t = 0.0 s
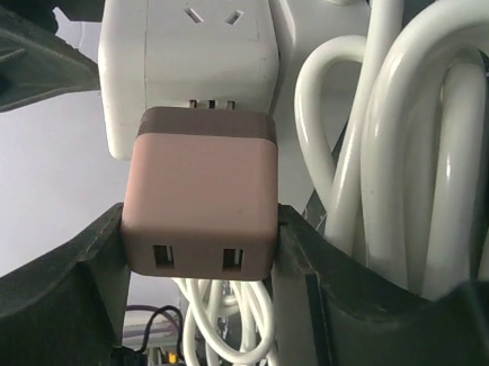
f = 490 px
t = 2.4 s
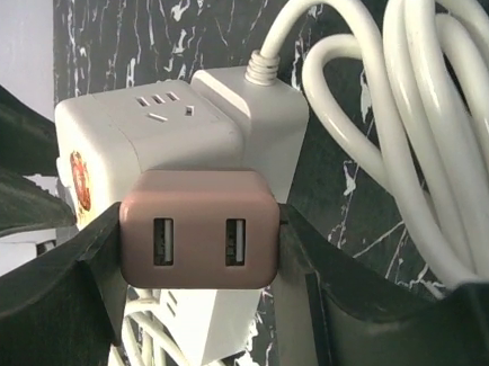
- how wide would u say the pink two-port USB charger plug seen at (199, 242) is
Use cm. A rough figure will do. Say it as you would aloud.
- four centimetres
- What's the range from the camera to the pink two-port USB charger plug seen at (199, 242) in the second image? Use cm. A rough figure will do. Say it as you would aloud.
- twelve centimetres
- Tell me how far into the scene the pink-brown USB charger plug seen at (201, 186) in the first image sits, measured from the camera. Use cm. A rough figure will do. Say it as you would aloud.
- thirteen centimetres
